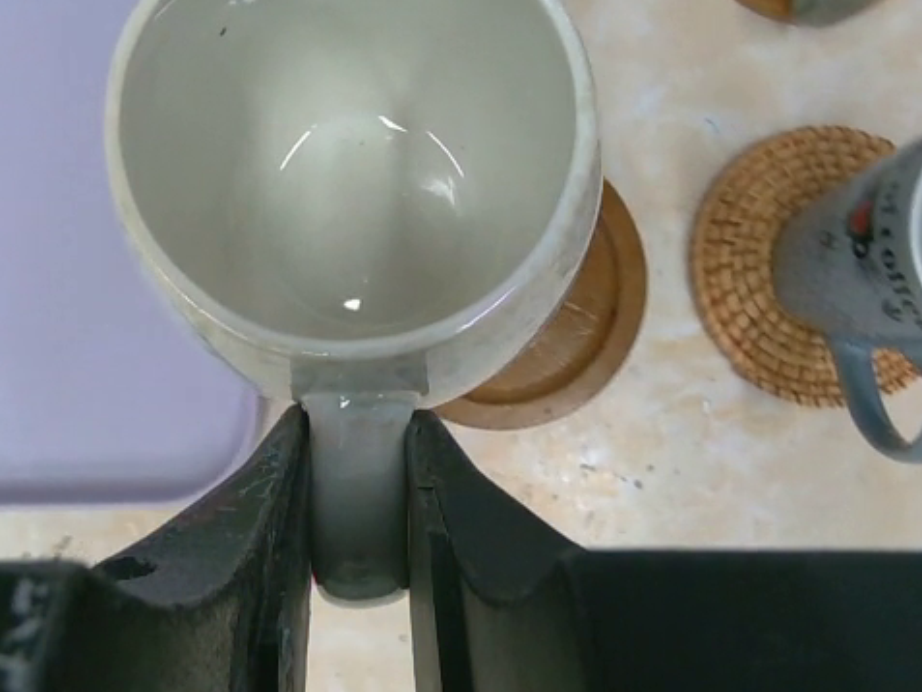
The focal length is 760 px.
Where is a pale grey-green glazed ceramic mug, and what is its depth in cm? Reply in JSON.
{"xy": [348, 113], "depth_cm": 16.0}
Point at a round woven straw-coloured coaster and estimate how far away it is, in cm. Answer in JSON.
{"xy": [745, 277], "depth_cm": 28.4}
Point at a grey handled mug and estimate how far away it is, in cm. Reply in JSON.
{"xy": [909, 248], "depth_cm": 19.5}
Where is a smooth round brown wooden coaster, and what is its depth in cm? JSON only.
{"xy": [590, 325], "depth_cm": 27.7}
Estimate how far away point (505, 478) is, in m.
0.281
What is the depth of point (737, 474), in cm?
28.3
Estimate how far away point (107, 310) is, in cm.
28.1
